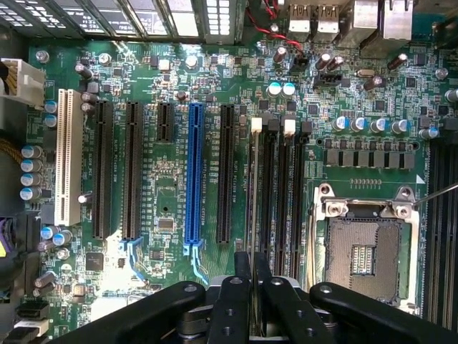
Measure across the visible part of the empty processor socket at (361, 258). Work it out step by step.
Real size ≈ 4.9 cm
Edges: (326, 256), (397, 260)
Size in pixels = √((397 - 326)² + (260 - 256)²) = 71 px
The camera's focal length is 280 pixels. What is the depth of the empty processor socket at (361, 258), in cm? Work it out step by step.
Depth = focal length · real size / size in pixels = 280 · 4.9 / 71 = 19.3 cm
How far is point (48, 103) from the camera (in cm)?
18.1
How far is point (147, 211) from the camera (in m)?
0.191
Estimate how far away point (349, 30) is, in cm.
16.9
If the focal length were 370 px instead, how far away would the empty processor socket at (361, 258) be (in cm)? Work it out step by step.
Depth = focal length · real size / size in pixels = 370 · 4.9 / 71 = 25.5 cm
